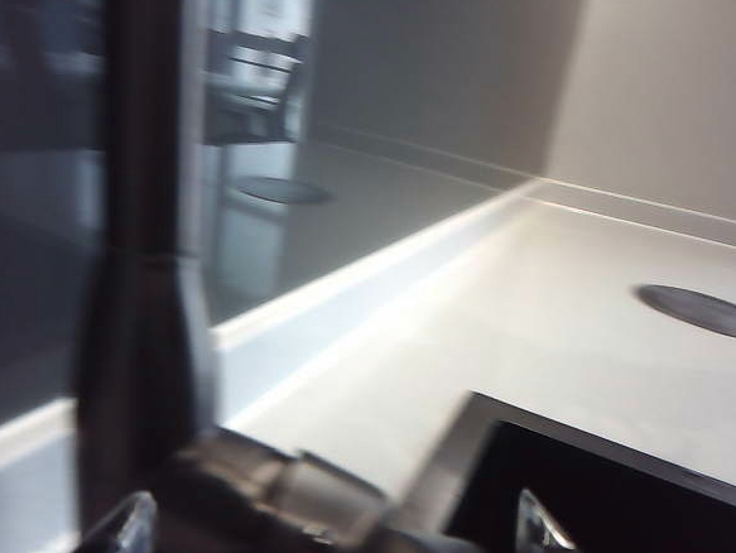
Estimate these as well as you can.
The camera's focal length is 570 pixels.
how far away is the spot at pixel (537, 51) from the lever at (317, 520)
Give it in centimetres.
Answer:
86.7
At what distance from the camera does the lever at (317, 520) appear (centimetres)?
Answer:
14.3
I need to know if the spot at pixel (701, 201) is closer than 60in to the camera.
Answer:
Yes.
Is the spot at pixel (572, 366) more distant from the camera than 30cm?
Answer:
Yes.
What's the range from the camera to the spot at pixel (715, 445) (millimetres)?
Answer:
397
